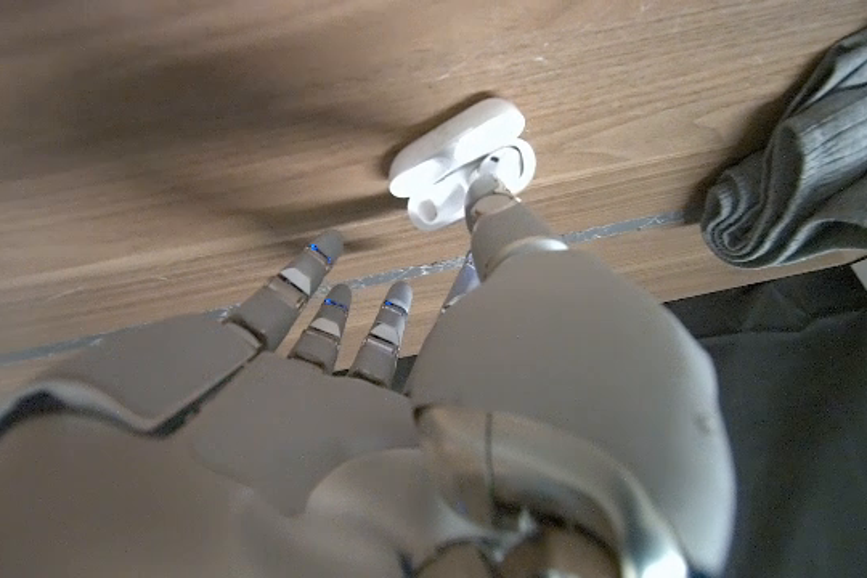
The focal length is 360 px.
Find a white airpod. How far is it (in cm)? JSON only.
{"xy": [434, 170], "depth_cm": 16.7}
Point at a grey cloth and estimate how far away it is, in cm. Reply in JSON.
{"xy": [801, 203], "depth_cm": 19.9}
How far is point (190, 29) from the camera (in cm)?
11.1
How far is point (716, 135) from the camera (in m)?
0.200
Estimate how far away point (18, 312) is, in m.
0.240
